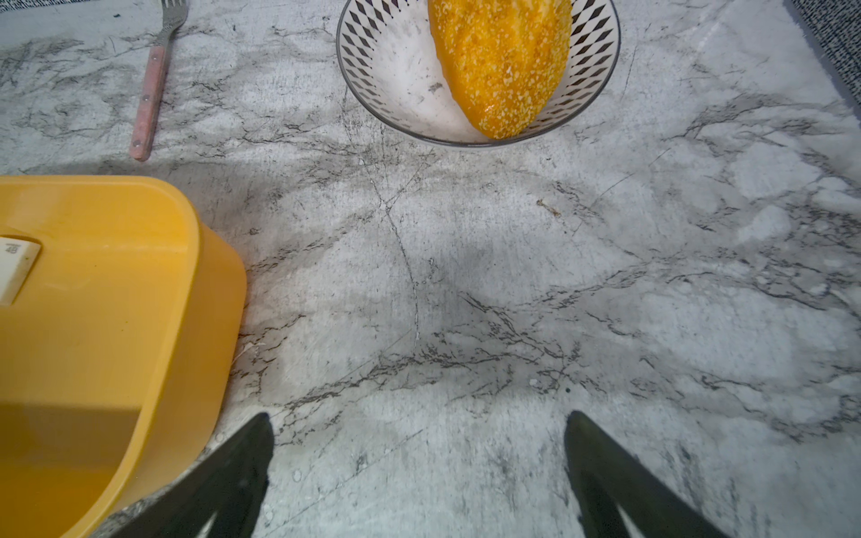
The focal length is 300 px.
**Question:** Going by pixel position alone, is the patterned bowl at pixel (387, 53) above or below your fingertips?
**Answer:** above

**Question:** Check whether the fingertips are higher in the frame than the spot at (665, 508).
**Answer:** yes

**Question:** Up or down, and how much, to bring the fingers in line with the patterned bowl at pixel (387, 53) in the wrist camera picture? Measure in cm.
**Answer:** up: 12.2 centimeters

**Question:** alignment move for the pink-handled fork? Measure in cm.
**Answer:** left: 24.3 centimeters / up: 7.7 centimeters

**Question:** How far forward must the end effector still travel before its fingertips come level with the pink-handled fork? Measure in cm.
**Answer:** 22.8 centimeters

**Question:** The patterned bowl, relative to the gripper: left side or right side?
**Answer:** left

